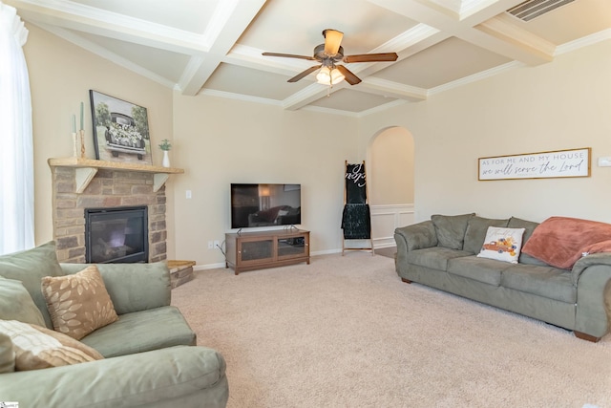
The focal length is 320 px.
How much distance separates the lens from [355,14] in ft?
8.82

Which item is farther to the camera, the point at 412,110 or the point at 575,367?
the point at 412,110

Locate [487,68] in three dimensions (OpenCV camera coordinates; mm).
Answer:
(2228, -1661, 3904)

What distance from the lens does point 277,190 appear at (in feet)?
16.4

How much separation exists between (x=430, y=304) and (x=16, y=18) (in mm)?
4269

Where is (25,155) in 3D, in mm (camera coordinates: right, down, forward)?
(-2157, -375, 2453)

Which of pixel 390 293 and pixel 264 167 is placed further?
pixel 264 167

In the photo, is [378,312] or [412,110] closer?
[378,312]

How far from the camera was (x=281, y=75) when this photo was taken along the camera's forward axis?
13.0ft

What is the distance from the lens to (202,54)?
3.19 meters

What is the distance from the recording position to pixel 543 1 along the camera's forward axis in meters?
2.56

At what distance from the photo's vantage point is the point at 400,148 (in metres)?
6.82

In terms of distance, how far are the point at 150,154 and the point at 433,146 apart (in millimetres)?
3947

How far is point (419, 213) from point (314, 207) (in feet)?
5.81

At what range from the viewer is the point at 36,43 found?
269 centimetres

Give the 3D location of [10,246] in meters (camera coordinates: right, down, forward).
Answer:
(-2.16, 0.32, 2.34)

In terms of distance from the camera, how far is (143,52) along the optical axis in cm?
337

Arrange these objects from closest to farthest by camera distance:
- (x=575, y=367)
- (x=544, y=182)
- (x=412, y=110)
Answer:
(x=575, y=367) < (x=544, y=182) < (x=412, y=110)

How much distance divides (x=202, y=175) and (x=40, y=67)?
2.23 m

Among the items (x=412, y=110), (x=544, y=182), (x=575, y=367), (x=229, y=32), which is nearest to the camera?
(x=575, y=367)

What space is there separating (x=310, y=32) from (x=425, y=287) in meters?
3.07

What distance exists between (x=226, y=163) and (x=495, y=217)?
3.79 metres

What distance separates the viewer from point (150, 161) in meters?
3.96
